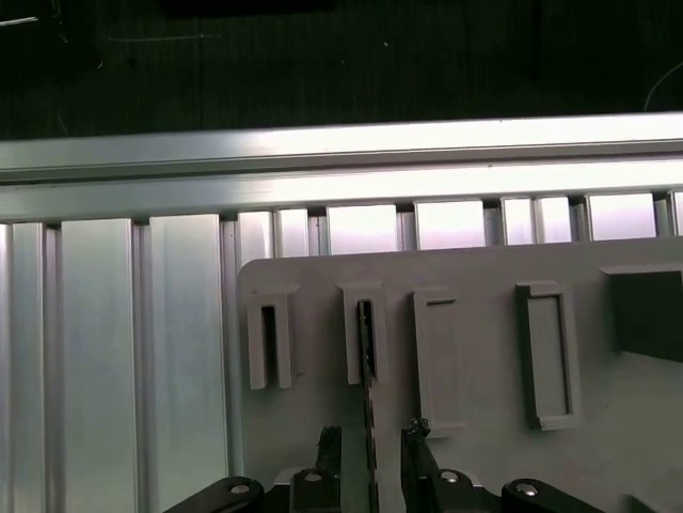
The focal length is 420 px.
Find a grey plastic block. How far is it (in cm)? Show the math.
Position in the image: (549, 350)
Edges: (543, 282), (555, 428)
Apparent size = sqrt((555 - 543)^2 + (428 - 282)^2) = 146 px
Real size ≈ 5.9 cm
Distance = focal length * real size / apparent size = 420 * 5.9 / 146 = 17.0 cm
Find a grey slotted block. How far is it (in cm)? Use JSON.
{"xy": [459, 373], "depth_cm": 17.4}
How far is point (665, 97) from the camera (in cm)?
103.9
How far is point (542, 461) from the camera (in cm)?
17.9
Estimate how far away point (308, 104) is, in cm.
101.1
